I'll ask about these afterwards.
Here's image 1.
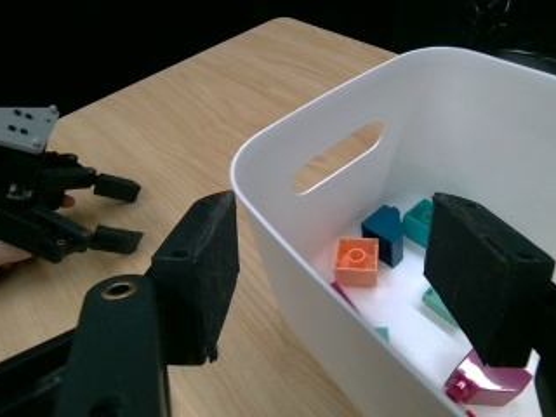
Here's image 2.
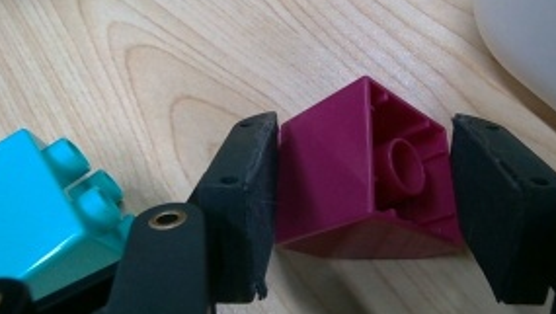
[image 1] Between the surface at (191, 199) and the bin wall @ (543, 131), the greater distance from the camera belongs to the surface at (191, 199).
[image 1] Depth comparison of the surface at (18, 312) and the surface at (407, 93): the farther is the surface at (18, 312).
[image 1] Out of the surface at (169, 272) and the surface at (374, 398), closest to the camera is the surface at (169, 272).
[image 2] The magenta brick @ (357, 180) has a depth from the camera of 3 in.
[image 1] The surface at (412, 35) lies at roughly 61 in from the camera.
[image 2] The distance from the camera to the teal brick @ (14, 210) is 3 in.
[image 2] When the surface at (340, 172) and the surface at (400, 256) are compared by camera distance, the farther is the surface at (400, 256).
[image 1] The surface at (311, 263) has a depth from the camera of 12 in.
